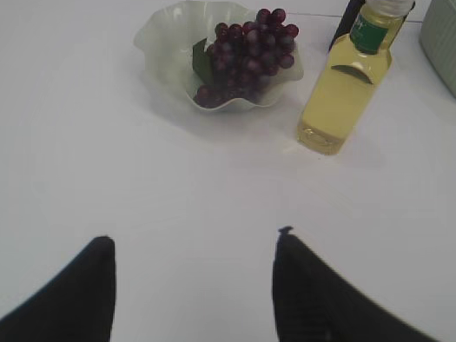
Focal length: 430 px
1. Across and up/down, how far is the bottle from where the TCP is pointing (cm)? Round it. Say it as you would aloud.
Right sixteen centimetres, then up zero centimetres
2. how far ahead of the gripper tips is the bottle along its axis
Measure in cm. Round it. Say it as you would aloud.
Thirty-three centimetres
